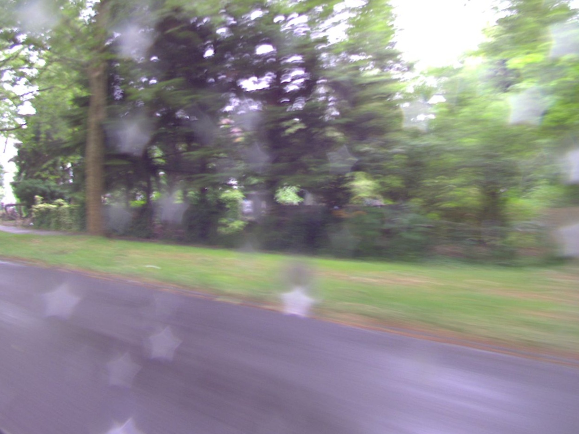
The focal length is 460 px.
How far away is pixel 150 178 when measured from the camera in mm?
21147

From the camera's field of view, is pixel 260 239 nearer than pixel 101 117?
No

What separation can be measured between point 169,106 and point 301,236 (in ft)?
21.6

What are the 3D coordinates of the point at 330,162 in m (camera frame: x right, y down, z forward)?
(1.23, -1.59, 14.06)

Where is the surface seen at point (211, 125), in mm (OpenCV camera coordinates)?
(-3736, -4267, 21895)

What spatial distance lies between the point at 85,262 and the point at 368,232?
8240 mm

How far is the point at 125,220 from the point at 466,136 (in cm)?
1721

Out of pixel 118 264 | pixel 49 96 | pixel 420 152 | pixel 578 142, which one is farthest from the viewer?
pixel 49 96

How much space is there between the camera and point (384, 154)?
1496 cm

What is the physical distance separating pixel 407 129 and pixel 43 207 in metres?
24.5

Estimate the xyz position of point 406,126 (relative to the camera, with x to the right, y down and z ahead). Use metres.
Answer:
(3.93, -2.98, 15.88)

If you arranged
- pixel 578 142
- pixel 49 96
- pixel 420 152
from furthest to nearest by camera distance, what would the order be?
pixel 49 96, pixel 578 142, pixel 420 152

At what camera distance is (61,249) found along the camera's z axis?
12449 mm

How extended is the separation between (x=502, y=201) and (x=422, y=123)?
5.84 metres

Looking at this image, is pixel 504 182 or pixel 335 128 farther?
pixel 335 128

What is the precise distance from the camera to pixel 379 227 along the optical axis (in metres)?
14.4

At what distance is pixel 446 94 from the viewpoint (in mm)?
17183

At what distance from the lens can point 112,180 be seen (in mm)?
18418

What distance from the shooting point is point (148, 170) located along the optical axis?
17762mm

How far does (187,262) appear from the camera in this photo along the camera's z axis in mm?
9366

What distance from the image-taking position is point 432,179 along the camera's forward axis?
15.5 metres

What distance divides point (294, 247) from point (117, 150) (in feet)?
24.3

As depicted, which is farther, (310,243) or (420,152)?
(310,243)
